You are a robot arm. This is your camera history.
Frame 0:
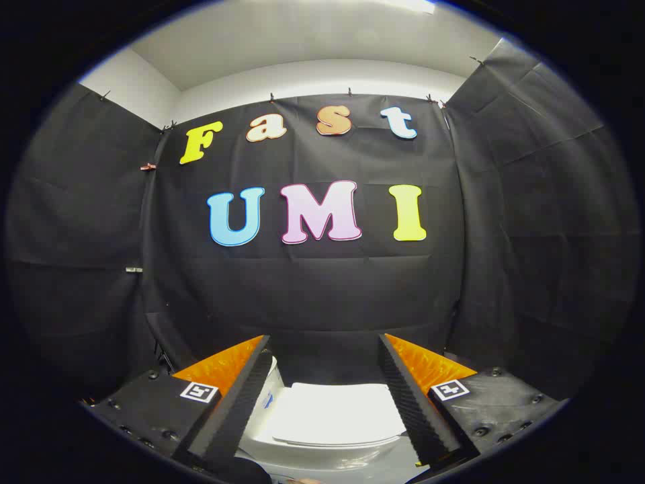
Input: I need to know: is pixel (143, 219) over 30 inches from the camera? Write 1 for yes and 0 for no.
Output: 1
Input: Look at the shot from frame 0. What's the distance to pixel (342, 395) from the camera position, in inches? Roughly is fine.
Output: About 21 inches from the camera.
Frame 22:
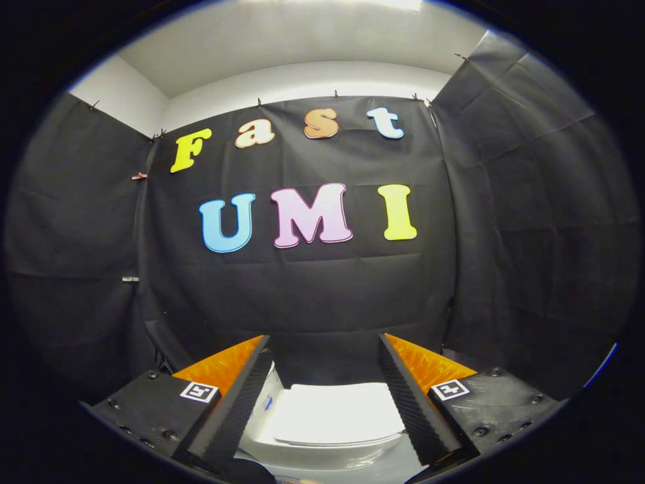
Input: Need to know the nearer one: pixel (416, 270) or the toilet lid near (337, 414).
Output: Going with the toilet lid near (337, 414).
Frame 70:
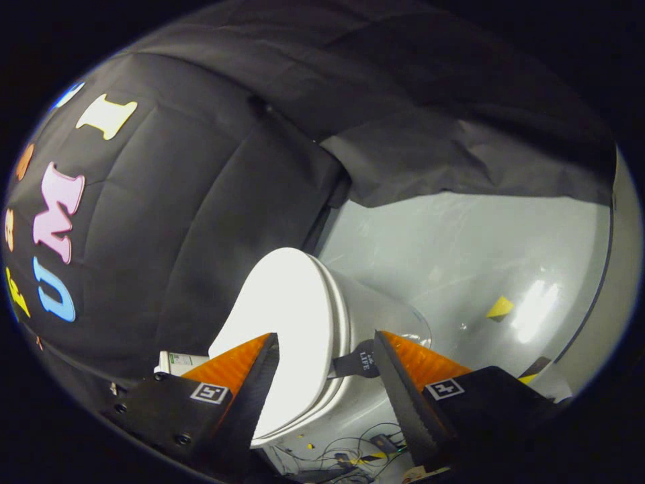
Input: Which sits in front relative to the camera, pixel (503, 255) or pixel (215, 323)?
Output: The nearer one is pixel (503, 255).
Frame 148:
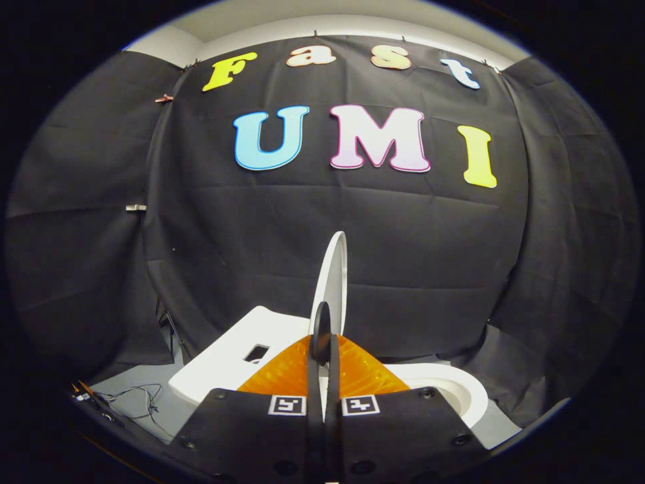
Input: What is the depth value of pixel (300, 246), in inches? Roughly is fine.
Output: About 29 inches.
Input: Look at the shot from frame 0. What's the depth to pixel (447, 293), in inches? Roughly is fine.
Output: 34 inches, roughly.
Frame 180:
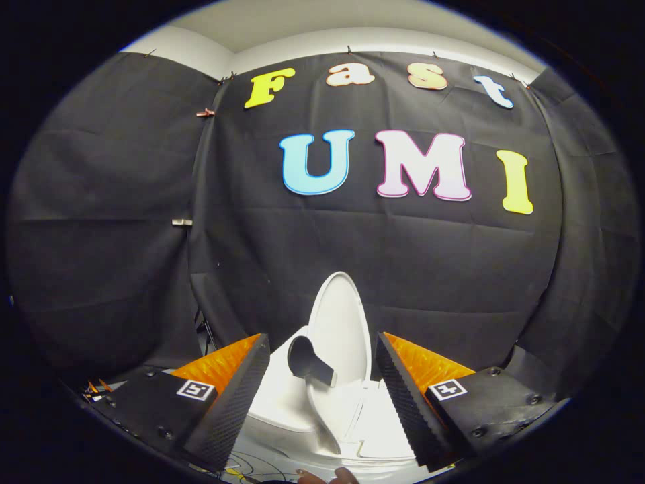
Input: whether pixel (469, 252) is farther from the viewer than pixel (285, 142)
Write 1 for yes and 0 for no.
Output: 0
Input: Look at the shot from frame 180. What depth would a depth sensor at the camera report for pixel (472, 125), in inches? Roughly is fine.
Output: 25 inches, roughly.
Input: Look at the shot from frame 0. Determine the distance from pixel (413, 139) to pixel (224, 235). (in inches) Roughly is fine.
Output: roughly 46 inches
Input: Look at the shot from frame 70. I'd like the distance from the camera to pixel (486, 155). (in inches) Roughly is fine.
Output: It's roughly 17 inches from the lens.
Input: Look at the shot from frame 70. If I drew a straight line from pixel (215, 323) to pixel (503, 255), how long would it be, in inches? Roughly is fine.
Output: It comes to 38 inches.
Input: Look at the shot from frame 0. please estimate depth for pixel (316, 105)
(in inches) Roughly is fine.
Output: About 46 inches.
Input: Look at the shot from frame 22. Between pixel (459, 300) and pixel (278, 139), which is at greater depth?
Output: Pixel (278, 139), by depth.
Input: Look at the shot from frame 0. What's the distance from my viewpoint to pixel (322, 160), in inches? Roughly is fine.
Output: 41 inches.
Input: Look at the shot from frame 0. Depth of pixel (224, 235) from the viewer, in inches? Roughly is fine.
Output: 38 inches, roughly.
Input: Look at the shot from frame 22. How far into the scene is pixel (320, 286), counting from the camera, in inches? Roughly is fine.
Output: Around 36 inches.
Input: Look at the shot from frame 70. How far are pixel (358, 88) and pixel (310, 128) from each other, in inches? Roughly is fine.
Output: ~11 inches
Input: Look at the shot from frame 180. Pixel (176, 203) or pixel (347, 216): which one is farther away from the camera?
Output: Pixel (176, 203).
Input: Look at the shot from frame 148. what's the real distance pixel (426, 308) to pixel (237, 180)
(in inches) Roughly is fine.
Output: roughly 35 inches
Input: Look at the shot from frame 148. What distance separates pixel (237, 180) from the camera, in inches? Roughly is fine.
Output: The depth is 30 inches.
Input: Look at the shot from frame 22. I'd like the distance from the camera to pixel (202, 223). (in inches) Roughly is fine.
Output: I'd say 40 inches.
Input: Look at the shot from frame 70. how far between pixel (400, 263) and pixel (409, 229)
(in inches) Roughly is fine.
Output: Around 5 inches, point to point.
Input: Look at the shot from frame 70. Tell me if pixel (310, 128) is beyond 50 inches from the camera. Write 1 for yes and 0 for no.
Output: 0
